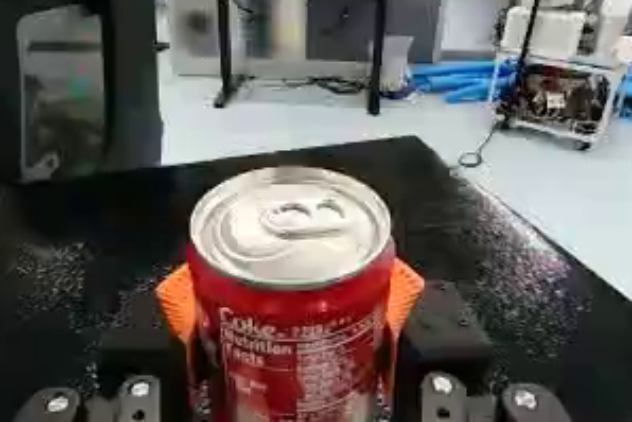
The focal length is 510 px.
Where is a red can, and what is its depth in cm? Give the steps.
Location: (293, 244)
Endpoints: (202, 343), (380, 343)
Size in the image = 380 - 202 = 178 px
True size: about 5.0 cm
Distance = focal length * true size / size in the image = 510 * 5.0 / 178 = 14.3 cm
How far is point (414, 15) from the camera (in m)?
3.12
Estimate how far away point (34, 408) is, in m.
0.12
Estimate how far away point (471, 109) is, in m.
3.02
